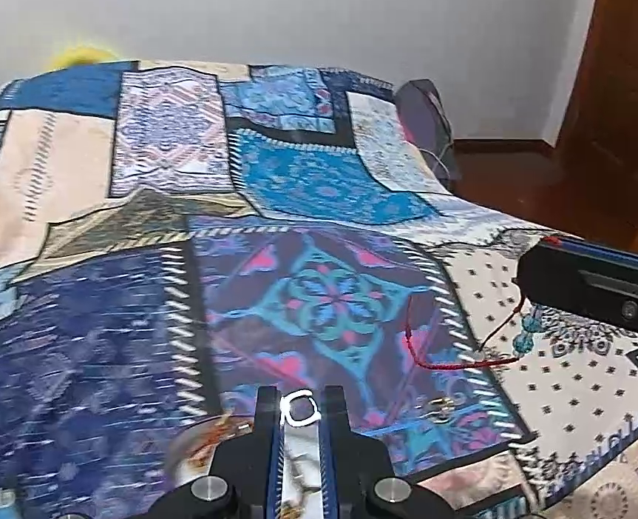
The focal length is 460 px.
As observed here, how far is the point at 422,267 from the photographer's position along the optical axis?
37.3 cm

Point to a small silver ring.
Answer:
(300,406)

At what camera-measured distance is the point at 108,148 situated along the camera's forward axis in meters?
0.59

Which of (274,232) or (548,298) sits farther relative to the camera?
(274,232)

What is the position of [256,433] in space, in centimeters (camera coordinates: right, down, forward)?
(-1.4, 3.8, 9.5)

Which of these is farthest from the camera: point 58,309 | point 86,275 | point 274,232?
point 274,232

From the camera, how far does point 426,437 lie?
0.27 meters

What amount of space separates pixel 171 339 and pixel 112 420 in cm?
6.9

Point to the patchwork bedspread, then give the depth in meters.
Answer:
(66, 400), 0.235 meters

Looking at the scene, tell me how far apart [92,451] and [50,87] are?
623 millimetres

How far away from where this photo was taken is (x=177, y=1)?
46.92 inches

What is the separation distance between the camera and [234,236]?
14.38 inches

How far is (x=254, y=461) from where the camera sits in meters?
0.09

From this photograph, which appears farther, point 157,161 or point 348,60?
point 348,60

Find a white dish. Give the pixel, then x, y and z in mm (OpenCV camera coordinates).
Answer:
[294, 507], at (-11, 119, 196)

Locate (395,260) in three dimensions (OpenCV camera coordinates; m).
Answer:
(0.065, 0.001, 0.380)

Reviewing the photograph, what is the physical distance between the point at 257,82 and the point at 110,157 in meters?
0.31

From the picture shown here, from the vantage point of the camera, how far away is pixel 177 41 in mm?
1275

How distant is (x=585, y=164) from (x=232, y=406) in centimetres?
214.0

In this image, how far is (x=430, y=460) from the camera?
0.26 meters
